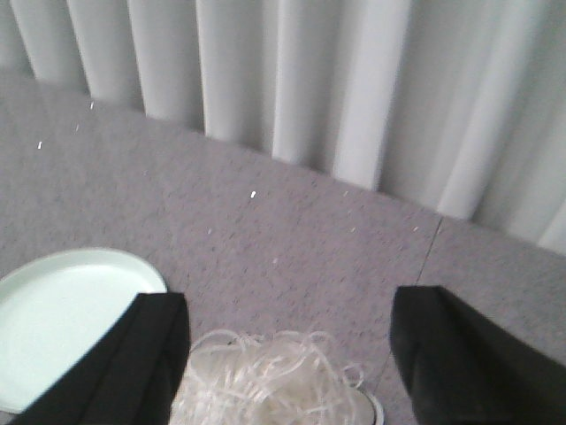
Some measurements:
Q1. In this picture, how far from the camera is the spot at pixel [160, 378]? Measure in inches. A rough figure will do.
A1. 3

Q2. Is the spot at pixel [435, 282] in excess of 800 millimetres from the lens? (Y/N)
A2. N

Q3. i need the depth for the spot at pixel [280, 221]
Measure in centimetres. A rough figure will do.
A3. 58

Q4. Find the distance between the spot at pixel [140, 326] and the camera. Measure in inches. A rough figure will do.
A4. 4

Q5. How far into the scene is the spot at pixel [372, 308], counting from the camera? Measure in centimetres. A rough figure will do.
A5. 48

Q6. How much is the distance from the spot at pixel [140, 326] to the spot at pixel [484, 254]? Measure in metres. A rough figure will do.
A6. 0.55

